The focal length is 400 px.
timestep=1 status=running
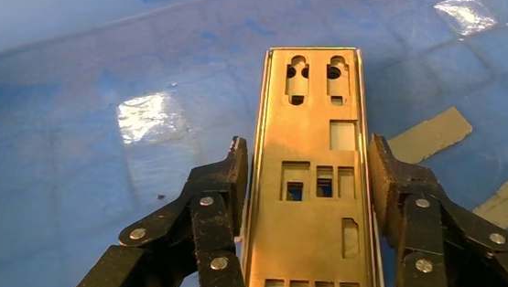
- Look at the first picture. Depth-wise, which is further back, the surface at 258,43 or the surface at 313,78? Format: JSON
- {"result": "surface at 258,43"}
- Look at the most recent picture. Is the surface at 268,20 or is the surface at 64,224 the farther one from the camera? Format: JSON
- {"result": "surface at 268,20"}
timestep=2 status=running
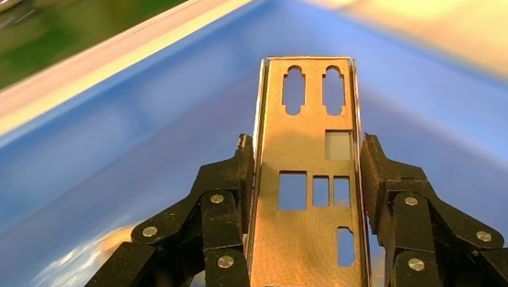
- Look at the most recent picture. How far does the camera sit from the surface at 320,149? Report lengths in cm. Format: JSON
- {"result_cm": 16.3}
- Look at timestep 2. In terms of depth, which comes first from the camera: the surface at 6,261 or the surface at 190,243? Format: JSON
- {"result": "surface at 190,243"}
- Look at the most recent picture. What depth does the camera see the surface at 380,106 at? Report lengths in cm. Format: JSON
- {"result_cm": 36.1}
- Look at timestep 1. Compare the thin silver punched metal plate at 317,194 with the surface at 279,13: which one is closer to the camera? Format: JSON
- {"result": "thin silver punched metal plate at 317,194"}
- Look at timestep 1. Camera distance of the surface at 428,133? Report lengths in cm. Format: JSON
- {"result_cm": 17.2}
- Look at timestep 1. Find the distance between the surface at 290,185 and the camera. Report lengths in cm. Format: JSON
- {"result_cm": 15.5}
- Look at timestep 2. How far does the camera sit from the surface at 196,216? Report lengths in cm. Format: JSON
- {"result_cm": 12.2}
